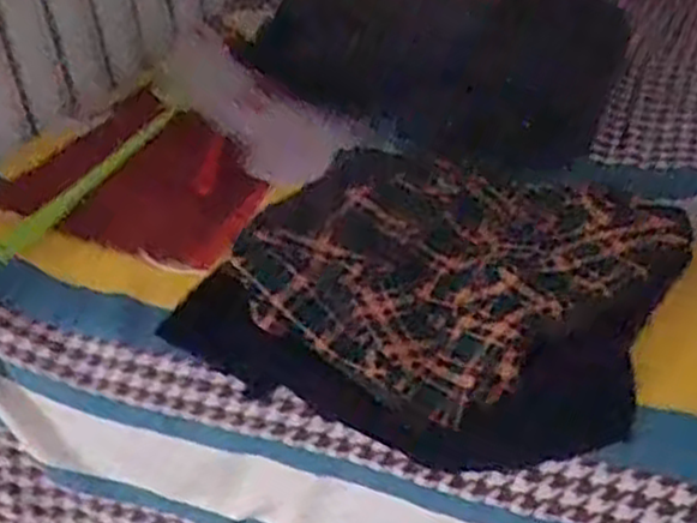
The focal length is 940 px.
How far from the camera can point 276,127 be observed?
44.39 inches

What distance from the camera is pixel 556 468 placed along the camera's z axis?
73.6cm

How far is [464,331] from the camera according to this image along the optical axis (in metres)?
0.77

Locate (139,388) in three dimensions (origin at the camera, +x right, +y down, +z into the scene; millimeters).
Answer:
(-191, 116, 867)

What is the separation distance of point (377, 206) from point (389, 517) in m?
0.29

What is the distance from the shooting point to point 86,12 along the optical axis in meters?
1.23

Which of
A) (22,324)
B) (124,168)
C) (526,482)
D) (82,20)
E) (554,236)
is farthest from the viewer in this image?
(82,20)

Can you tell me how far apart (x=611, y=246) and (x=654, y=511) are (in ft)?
0.75

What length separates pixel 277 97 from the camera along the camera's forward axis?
115.0 centimetres

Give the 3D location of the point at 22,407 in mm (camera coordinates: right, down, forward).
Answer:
(-306, 137, 892)

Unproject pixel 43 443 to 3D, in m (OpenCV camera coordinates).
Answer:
(-0.287, 0.171, 0.896)

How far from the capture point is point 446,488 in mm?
765

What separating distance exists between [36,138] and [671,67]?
0.79 m

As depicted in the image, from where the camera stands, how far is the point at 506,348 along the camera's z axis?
2.426 ft

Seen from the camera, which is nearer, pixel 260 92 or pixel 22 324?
pixel 22 324

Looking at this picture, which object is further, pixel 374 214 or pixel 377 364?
pixel 374 214

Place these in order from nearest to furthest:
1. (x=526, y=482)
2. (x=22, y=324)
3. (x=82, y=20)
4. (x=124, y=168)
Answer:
(x=526, y=482) < (x=22, y=324) < (x=124, y=168) < (x=82, y=20)

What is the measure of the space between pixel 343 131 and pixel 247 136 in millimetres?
118

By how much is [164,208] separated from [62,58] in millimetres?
291

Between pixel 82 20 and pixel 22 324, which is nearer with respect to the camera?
pixel 22 324

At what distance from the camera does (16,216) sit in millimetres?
1010

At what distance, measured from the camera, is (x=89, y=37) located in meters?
1.23

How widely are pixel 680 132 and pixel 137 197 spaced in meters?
0.68
